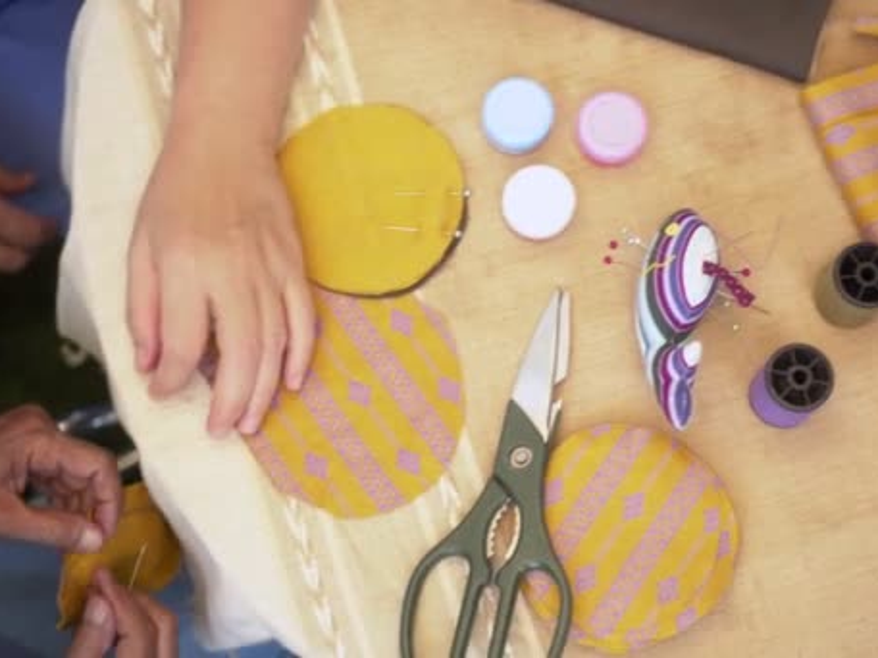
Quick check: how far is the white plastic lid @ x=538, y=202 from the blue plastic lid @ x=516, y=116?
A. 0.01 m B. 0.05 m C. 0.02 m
B
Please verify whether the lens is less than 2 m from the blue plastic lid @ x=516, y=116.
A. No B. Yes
B
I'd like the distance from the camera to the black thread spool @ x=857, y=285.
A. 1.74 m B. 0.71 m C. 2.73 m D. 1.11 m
B
